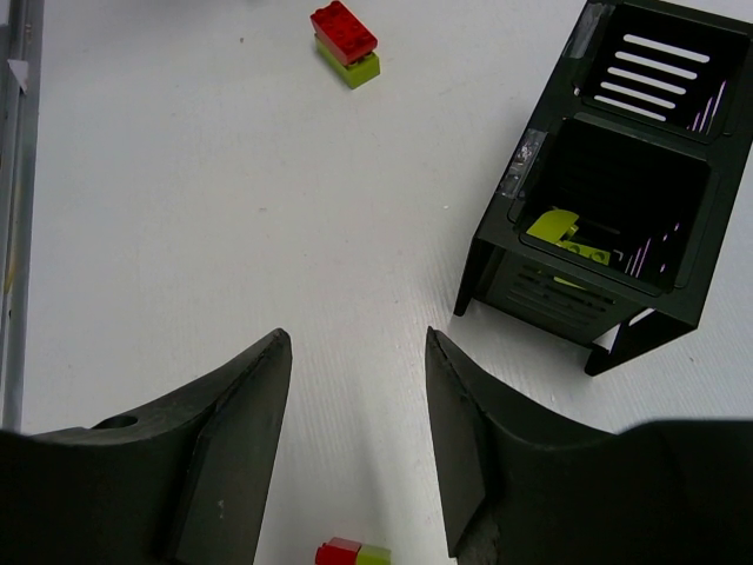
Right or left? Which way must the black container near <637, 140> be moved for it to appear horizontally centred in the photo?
Left
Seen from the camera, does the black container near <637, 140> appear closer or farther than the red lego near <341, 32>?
Closer
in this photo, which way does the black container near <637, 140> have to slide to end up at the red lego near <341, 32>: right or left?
Left
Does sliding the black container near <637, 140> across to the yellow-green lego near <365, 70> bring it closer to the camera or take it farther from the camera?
Farther
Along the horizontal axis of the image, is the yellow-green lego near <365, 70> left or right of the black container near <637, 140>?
Left
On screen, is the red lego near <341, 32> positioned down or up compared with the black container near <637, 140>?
Up
